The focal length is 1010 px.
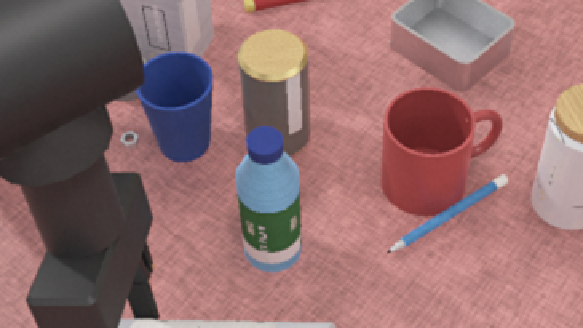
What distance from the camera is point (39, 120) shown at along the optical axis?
561mm

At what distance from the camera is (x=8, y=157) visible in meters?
0.592

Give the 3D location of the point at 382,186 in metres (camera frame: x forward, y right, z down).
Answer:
(0.982, 0.087, 0.021)

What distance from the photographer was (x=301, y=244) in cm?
93.5

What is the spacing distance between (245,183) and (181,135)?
146 millimetres

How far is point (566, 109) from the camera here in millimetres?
861

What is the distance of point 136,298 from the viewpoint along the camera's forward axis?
0.785 m

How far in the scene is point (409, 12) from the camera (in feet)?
3.587

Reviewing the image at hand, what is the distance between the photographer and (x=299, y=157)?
3.325 ft

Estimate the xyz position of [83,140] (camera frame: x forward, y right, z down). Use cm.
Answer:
(59.8, -12.4, -1.4)

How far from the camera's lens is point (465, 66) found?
1.029 metres
